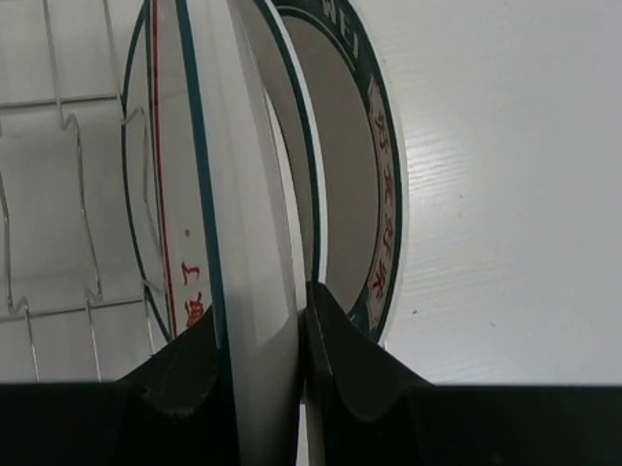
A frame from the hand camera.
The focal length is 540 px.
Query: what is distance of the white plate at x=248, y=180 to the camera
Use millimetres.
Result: I'd estimate 94 millimetres.
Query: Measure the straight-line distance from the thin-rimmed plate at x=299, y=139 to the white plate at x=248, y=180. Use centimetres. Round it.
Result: Estimated: 6 centimetres.
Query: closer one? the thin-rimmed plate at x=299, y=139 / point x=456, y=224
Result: The thin-rimmed plate at x=299, y=139 is closer to the camera.
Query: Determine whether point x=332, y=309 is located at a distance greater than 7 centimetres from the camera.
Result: yes
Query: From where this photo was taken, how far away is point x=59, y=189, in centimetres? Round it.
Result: It's about 30 centimetres away.
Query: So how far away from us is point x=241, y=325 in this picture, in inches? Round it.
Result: I'd say 4 inches.
